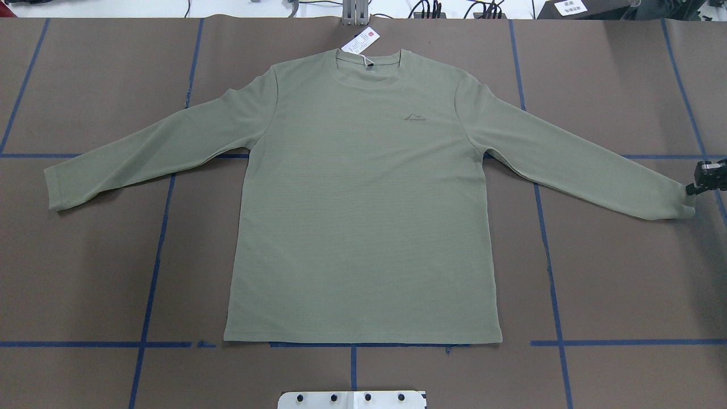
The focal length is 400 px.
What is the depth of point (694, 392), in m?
0.734
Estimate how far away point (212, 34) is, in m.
1.010
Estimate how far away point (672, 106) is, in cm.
95.6
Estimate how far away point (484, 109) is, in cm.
94.0
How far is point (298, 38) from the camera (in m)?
1.021
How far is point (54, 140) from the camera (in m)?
0.899
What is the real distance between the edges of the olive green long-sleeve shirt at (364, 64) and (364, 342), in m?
0.648
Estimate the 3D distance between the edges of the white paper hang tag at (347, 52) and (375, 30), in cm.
9.9
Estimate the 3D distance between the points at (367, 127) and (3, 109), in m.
0.856
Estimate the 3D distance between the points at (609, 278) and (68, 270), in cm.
109.2
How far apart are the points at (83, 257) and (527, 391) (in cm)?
90.8
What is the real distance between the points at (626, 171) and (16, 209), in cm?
132.5
